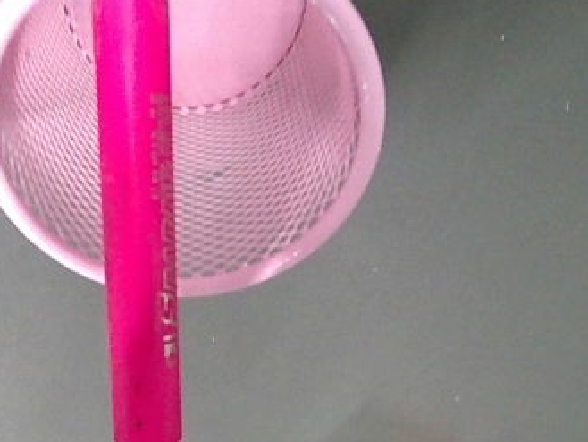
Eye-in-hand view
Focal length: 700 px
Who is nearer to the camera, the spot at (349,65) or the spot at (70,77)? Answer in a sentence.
Looking at the spot at (349,65) and the spot at (70,77), what sits nearer the lens is the spot at (349,65).

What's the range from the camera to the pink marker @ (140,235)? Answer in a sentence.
Looking through the camera, the pink marker @ (140,235) is about 13.1 cm away.

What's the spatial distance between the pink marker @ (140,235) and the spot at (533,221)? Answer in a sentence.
The pink marker @ (140,235) and the spot at (533,221) are 21.2 cm apart.

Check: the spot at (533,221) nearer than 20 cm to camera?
no

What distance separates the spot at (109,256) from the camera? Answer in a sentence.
The distance from the camera to the spot at (109,256) is 13.4 cm.

